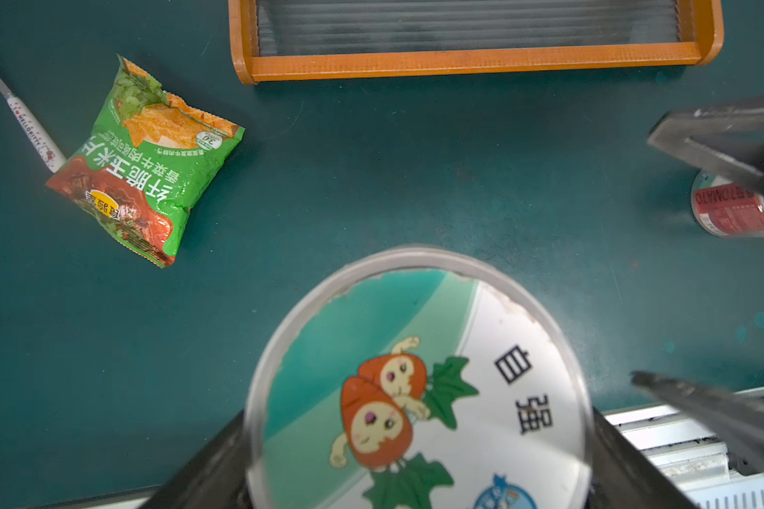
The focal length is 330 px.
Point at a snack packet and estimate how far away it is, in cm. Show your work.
Location: (149, 174)
Edges: (106, 229), (181, 98)
Apparent size = √((181 - 106)² + (229 - 98)²) = 151 px
Real size ≈ 13.1 cm
Depth = focal length × real size / apparent size = 330 × 13.1 / 151 = 28.6 cm
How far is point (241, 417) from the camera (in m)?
0.066
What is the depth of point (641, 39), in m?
0.365
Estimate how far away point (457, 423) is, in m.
0.065
